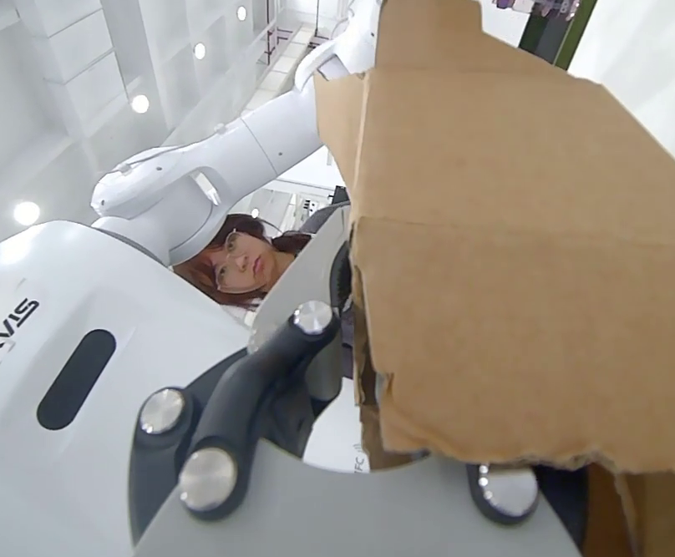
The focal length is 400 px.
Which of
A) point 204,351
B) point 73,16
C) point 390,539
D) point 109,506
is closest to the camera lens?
point 390,539

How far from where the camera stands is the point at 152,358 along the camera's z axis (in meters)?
0.335

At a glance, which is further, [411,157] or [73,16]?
[73,16]

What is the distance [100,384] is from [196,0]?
20.424 feet

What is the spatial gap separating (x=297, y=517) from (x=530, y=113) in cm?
10.0

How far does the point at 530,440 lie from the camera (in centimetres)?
5.8

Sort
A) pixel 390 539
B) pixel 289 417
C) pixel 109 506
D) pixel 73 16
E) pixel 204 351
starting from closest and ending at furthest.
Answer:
pixel 390 539 < pixel 289 417 < pixel 109 506 < pixel 204 351 < pixel 73 16

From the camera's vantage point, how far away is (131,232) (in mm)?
449

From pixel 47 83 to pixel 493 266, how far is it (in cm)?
516.3

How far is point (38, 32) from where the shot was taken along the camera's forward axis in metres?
3.498

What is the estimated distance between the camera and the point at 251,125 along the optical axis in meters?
0.479

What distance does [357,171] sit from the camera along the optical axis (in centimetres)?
8.3

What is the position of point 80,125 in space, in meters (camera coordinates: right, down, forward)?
(-2.726, -1.590, 4.119)

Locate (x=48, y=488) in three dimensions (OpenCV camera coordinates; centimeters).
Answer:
(-18.2, 13.1, 27.7)

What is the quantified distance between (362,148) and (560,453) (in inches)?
2.67

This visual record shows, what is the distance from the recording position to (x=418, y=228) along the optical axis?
0.073 metres

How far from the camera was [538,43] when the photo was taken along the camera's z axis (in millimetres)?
926

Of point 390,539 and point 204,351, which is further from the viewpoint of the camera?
point 204,351

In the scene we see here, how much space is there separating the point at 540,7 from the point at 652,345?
115.0 cm

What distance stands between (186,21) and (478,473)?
20.465 feet

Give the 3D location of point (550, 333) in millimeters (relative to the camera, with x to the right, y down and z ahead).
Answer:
(34, 9, 63)

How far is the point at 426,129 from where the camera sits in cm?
9.2

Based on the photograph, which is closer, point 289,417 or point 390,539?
point 390,539
